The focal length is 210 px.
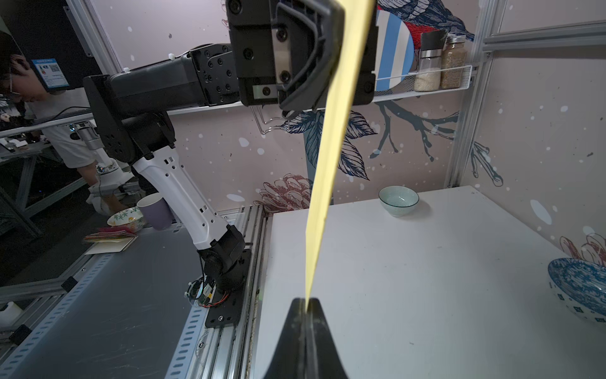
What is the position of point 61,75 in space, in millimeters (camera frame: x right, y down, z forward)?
(-694, -299, 606)

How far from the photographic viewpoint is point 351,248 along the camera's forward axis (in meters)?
0.579

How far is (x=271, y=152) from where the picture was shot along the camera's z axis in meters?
0.724

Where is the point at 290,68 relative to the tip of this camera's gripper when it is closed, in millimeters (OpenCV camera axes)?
(-9, -123, 43)

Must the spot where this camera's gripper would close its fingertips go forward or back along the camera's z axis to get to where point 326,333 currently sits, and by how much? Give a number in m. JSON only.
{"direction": "back", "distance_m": 0.024}

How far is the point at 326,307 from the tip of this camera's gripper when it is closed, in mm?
407

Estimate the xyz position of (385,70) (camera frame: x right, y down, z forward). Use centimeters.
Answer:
(22.3, -29.9, 58.1)

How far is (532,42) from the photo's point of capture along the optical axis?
0.478 metres

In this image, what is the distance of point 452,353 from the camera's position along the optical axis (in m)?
0.360

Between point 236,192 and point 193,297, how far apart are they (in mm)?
361

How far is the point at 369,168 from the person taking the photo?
0.781 meters

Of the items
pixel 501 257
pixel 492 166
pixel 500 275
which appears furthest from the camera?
pixel 492 166

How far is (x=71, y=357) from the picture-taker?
429 mm

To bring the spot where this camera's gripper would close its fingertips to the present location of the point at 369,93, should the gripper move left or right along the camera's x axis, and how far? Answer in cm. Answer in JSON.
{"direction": "right", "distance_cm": 4.8}

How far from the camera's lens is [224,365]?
0.386 meters

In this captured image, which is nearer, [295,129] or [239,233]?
[239,233]

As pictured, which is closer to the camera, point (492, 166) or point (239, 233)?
point (239, 233)

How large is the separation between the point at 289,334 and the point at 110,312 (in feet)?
2.188

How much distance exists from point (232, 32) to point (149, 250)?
2.431ft

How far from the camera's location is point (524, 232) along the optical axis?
21.71 inches

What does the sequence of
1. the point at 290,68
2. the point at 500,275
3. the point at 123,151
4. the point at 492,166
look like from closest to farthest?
the point at 290,68, the point at 123,151, the point at 500,275, the point at 492,166

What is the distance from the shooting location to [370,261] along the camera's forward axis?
1.754 feet

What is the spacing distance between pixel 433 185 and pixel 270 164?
24.84 inches

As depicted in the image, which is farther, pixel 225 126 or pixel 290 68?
pixel 225 126

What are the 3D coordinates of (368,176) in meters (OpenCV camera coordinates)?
(0.239, -0.039, 0.794)

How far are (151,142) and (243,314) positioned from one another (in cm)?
36.8

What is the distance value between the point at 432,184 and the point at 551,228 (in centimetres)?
34.2
